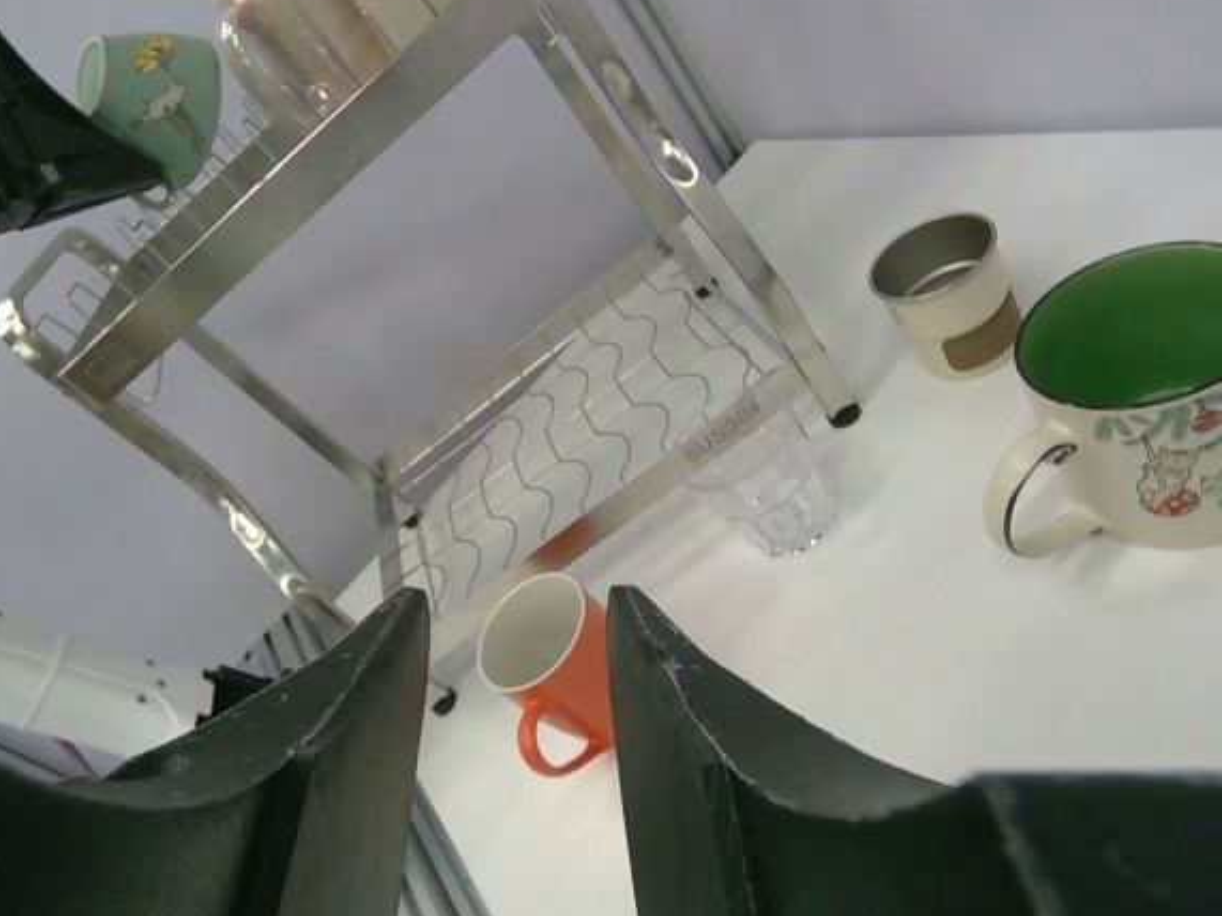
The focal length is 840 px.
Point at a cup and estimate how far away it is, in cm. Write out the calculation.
Position in the image: (1120, 349)
Opposite edges: (1103, 260), (1103, 531)
Size in the image = 531 - 260 = 271 px
True size ~ 13.5 cm
Depth = focal length * true size / size in the image = 840 * 13.5 / 271 = 41.8 cm
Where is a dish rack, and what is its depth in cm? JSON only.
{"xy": [645, 371], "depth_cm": 71.0}
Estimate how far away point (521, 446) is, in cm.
75.9
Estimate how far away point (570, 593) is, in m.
0.52
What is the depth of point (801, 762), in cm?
7.4
